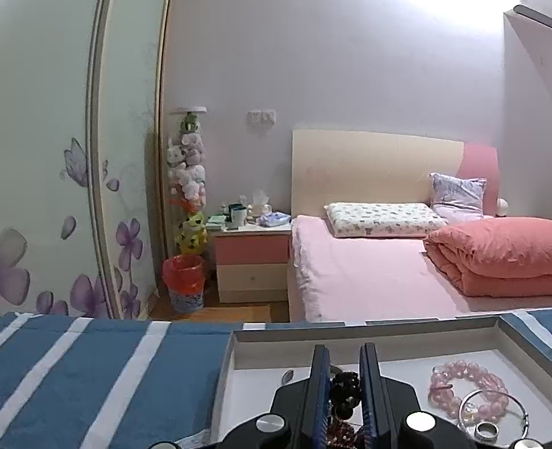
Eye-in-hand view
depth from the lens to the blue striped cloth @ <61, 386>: 0.30 metres.
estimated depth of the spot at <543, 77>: 2.05 metres.
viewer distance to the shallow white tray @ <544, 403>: 0.23 metres.
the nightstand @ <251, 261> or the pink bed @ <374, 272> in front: The pink bed.
